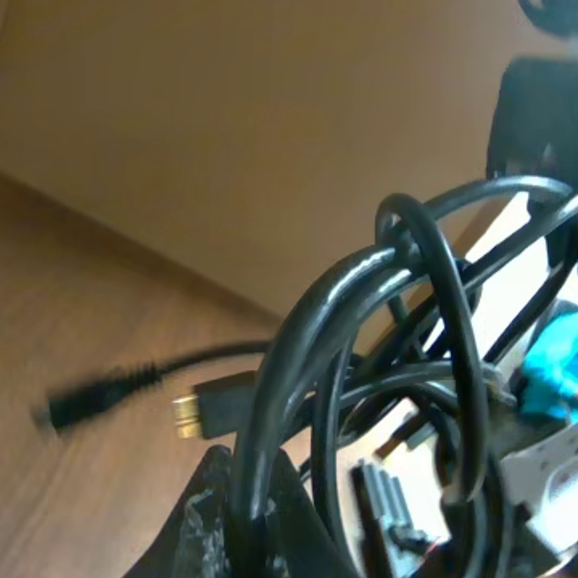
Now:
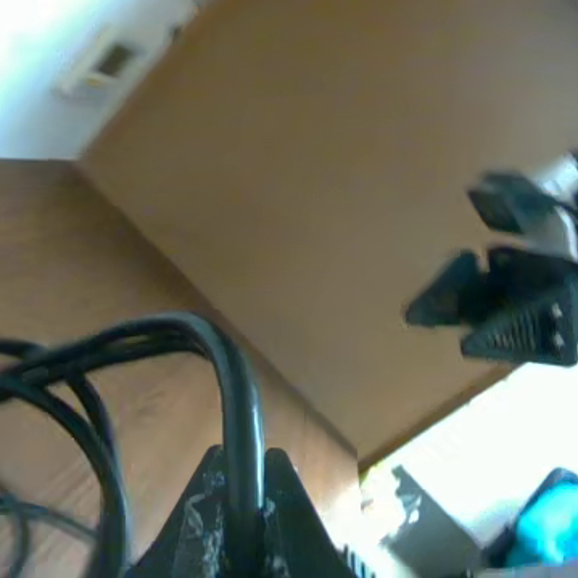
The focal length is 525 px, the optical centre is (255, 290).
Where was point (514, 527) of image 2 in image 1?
[522, 365]
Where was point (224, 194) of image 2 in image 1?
[126, 127]
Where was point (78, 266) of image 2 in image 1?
out of view
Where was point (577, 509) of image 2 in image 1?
[575, 332]
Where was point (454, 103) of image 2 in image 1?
out of view
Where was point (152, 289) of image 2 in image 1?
[78, 256]
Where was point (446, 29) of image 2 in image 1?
out of view
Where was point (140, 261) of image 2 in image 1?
[57, 230]
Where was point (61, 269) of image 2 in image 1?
out of view
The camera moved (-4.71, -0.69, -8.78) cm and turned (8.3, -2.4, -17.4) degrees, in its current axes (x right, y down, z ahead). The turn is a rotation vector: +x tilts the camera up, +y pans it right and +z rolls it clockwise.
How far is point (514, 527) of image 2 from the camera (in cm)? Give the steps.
Same point in image 1: (522, 365)
Lens distortion: small
Corrected for the turn = (522, 365) rotated by (-8.3, 2.4, 17.4) degrees = (513, 533)
Disparity in y = 533 − 527 = 6 px, too small to triangulate
Depth by eye ≈ 236.5 cm
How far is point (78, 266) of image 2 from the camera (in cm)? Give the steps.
Same point in image 1: out of view, so can't triangulate
Depth by eye ≈ 73.5 cm
